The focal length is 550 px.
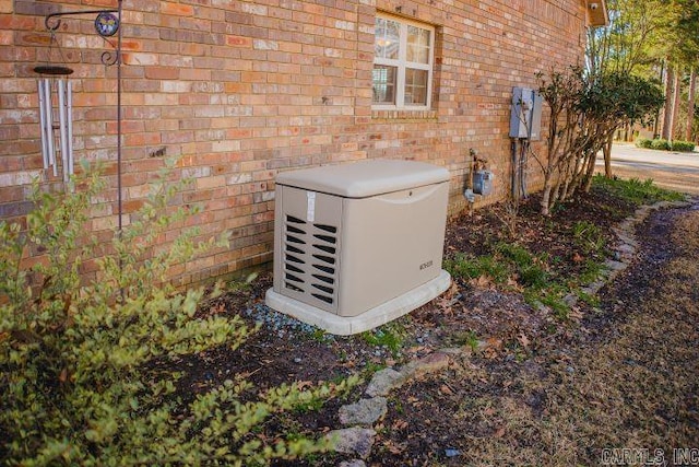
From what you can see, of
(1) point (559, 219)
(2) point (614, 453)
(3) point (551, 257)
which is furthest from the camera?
(1) point (559, 219)

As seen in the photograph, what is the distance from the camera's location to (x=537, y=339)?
4488mm

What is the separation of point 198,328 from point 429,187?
2801mm

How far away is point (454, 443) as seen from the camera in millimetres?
3062

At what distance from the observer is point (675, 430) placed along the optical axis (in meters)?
3.33

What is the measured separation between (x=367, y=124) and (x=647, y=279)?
142 inches

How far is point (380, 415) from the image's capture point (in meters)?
3.18

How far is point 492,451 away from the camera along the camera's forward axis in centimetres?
302

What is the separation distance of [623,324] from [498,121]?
15.5 ft

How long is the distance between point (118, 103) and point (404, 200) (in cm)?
211

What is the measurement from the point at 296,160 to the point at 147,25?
180 centimetres

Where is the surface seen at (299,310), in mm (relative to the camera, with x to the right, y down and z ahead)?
(-375, 577, 4145)

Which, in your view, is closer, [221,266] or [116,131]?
[116,131]

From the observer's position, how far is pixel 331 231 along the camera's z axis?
3.91m

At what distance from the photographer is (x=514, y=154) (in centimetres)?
951

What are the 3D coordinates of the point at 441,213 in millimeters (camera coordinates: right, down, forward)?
(800, -170, 4758)

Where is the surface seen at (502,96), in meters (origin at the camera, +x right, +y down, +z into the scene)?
(2.46, -2.19, 8.82)

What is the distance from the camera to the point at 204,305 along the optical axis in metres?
4.41

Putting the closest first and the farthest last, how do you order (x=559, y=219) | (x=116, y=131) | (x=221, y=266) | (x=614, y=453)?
(x=614, y=453) → (x=116, y=131) → (x=221, y=266) → (x=559, y=219)

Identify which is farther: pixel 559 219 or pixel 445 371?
pixel 559 219

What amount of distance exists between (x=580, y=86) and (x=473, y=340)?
764 centimetres

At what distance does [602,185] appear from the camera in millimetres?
12312

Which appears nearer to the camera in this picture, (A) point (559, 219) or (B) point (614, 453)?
(B) point (614, 453)
